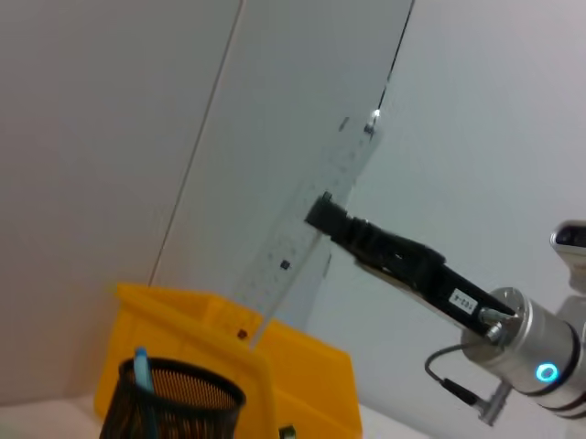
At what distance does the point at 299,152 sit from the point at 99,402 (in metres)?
0.411

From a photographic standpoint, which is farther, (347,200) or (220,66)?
(347,200)

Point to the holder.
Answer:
(174, 397)

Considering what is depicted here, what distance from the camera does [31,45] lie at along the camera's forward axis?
41.4cm

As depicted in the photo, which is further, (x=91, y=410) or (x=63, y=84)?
(x=91, y=410)

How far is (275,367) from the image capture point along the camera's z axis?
22.07 inches

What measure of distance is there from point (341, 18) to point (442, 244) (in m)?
0.366

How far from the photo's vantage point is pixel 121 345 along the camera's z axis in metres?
0.508

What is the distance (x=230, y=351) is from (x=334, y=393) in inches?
5.44

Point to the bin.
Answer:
[220, 324]

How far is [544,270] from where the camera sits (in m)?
0.788

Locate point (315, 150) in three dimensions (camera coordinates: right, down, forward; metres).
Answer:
(0.042, -0.104, 0.806)

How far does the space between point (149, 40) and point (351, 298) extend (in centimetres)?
54.8

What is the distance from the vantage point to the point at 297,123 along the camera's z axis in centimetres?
74.5

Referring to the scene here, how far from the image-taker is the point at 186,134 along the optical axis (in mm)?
575

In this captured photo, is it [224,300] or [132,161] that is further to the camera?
[224,300]

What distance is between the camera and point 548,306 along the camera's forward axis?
77.7 centimetres

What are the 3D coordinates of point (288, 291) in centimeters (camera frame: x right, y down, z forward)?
(0.3, 10.8, 86.0)

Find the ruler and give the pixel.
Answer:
(302,240)

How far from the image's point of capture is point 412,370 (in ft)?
2.779
